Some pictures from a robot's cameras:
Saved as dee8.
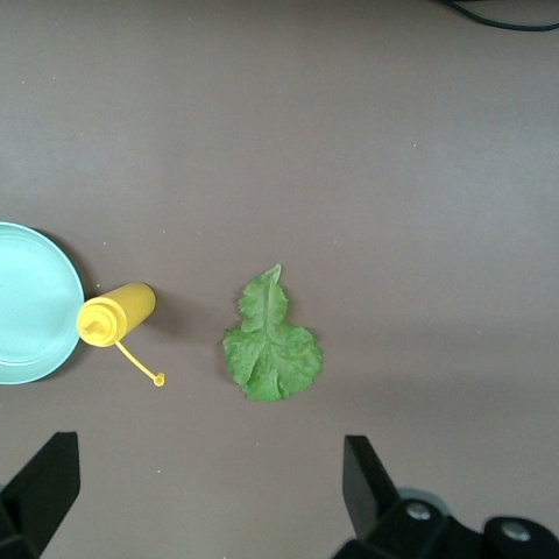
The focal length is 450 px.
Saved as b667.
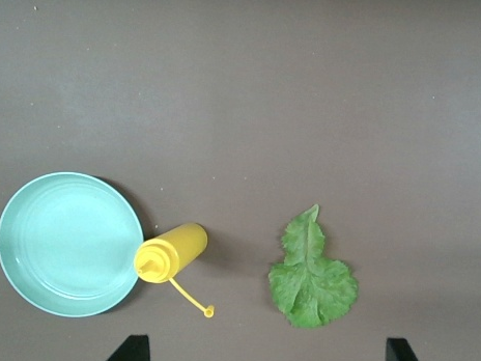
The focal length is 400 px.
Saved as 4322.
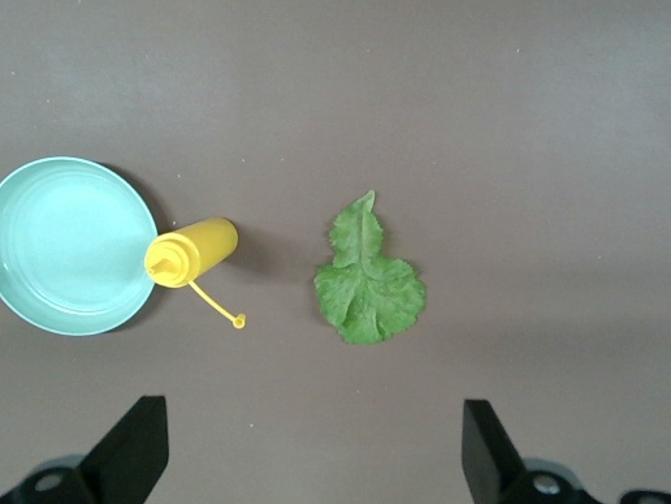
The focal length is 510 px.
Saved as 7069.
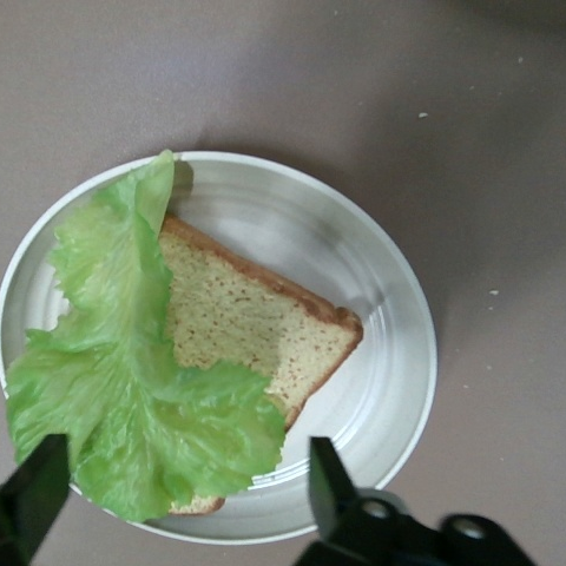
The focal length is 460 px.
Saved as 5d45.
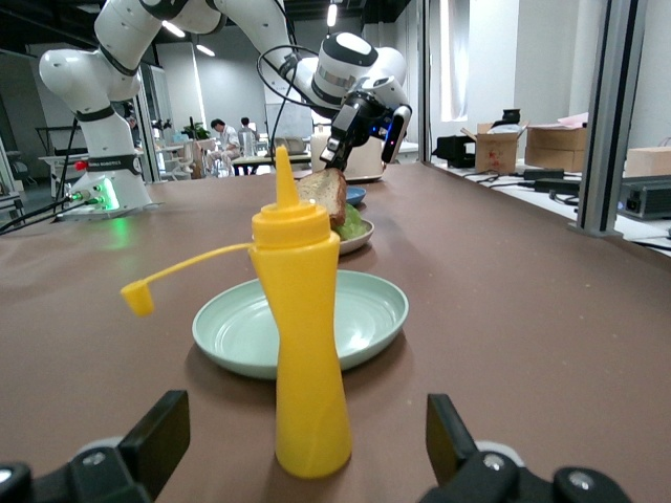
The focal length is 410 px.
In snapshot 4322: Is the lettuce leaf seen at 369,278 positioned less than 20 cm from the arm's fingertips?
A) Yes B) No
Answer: B)
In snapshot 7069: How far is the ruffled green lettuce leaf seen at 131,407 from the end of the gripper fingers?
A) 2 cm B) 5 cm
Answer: B)
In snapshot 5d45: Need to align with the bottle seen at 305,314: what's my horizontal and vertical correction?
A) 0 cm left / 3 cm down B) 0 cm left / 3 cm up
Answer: B)
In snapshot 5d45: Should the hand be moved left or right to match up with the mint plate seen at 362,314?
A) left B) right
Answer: B)
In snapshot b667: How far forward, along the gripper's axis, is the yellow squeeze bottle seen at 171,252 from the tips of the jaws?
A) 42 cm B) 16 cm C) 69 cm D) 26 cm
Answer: D)
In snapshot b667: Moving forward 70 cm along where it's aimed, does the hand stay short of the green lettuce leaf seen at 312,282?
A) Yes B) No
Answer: B)
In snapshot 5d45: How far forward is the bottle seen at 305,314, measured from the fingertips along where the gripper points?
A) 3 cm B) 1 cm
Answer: A)
